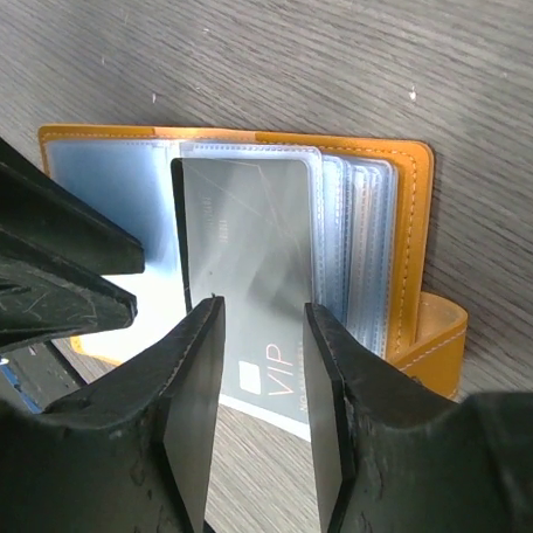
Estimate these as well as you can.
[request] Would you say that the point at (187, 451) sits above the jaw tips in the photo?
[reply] No
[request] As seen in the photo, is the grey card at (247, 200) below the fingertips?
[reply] No
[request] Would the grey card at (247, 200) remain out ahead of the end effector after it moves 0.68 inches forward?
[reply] Yes
